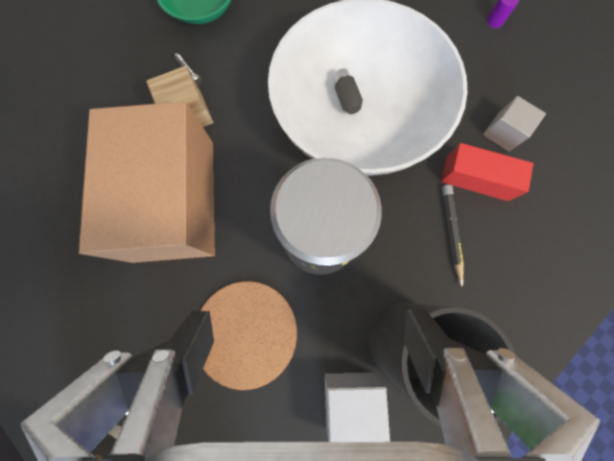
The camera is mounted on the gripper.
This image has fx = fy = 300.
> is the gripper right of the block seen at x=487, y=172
no
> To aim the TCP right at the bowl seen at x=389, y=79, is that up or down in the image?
In the picture, up.
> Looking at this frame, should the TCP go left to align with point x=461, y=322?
no
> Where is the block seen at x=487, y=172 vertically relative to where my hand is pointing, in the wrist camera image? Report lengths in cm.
Approximately 2.9 cm up.
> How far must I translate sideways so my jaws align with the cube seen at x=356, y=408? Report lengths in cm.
Looks like 3.7 cm right.
